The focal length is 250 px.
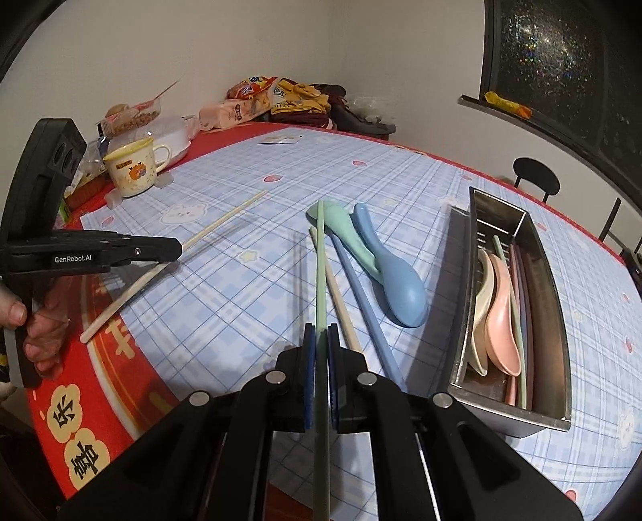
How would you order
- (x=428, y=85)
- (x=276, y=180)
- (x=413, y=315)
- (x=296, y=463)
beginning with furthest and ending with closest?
1. (x=428, y=85)
2. (x=276, y=180)
3. (x=413, y=315)
4. (x=296, y=463)

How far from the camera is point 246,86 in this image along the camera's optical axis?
0.674 meters

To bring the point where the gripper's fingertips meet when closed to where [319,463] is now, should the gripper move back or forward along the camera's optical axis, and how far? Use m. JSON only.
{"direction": "back", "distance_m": 0.060}

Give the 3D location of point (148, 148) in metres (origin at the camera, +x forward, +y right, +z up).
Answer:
(0.302, -0.283, 0.195)

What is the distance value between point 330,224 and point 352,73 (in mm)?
1307

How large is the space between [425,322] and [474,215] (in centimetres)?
13.3

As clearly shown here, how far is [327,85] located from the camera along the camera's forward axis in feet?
3.271

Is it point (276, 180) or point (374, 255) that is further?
point (276, 180)

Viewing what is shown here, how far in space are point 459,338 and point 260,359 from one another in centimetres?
11.9

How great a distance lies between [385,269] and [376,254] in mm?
27

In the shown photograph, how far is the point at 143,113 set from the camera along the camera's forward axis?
33.7 centimetres

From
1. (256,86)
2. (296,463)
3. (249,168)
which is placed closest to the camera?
(296,463)

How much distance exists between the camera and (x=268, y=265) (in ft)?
0.691

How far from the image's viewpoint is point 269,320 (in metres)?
0.168

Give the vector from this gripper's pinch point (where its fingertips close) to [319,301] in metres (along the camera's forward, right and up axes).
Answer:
(0.011, -0.001, 0.017)

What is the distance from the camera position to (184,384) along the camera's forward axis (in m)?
0.127

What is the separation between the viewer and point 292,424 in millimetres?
64

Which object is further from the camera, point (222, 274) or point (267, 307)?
point (222, 274)

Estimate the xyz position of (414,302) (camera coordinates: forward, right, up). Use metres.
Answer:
(0.164, 0.067, -0.025)

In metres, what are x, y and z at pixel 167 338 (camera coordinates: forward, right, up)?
(0.150, -0.111, -0.053)

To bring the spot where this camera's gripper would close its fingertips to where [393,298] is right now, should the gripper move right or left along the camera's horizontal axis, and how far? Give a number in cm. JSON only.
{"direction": "right", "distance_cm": 5.2}

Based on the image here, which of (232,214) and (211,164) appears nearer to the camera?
(232,214)

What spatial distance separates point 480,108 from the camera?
809 mm

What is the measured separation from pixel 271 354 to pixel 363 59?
1.445m

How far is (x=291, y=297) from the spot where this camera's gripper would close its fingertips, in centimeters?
6.1

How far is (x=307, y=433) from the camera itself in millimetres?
113

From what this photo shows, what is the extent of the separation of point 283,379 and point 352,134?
2.114 feet
